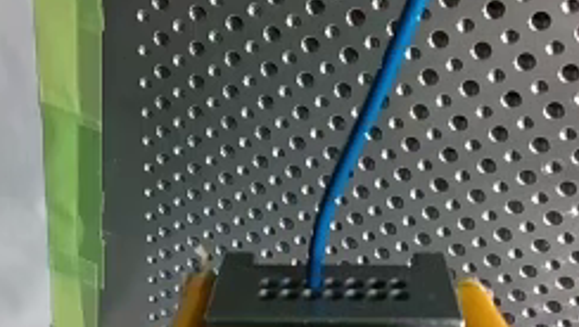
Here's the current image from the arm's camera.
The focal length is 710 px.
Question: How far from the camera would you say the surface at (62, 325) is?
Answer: 0.580 m

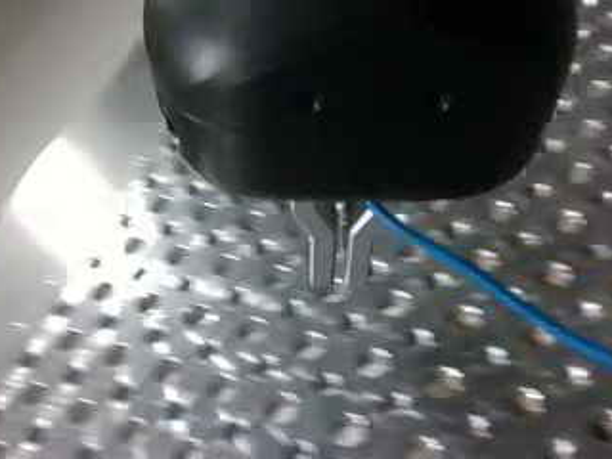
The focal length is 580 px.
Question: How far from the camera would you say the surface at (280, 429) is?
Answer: 0.161 m

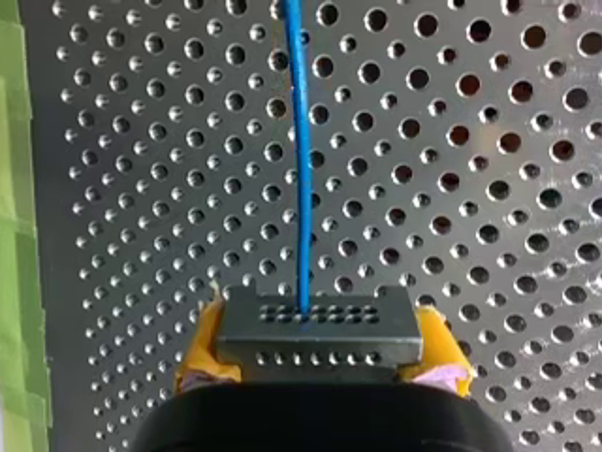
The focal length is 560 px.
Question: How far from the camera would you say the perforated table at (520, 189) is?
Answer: 0.235 m

